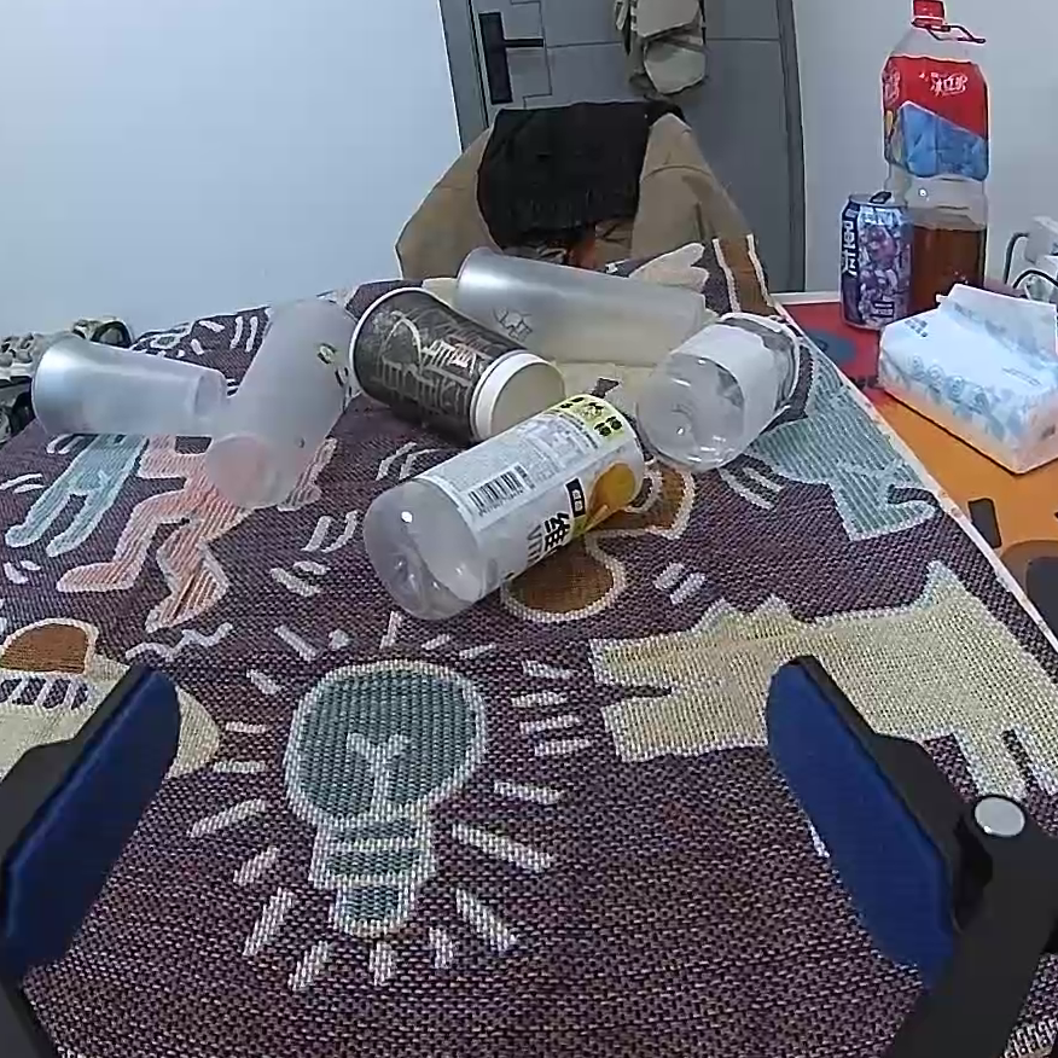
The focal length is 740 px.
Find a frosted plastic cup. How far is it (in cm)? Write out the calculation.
Location: (561, 313)
Opposite edges: (572, 359), (589, 272)
Size in the image = √((589 − 572)² + (359 − 272)²) = 89 px
Actual size ≈ 7.0 cm
Distance = focal length × actual size / size in the image = 740 × 7.0 / 89 = 58.2 cm
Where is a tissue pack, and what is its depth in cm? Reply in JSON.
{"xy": [983, 367], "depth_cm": 37.9}
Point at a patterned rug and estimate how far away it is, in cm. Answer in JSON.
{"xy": [561, 945], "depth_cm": 19.0}
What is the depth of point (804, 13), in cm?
149.4
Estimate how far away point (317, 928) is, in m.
0.204
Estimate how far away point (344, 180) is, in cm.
183.4
